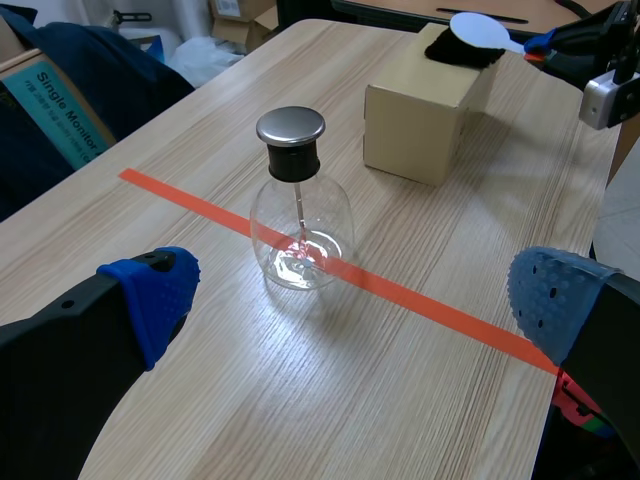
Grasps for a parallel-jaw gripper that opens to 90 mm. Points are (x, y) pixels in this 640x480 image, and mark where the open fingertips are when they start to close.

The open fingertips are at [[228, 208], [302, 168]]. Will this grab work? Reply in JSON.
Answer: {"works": false, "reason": "finger_hits_object"}

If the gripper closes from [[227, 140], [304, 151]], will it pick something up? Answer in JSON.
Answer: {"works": false, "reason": "finger_hits_object"}

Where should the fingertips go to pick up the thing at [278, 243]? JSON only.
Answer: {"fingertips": [[261, 176], [333, 144]]}

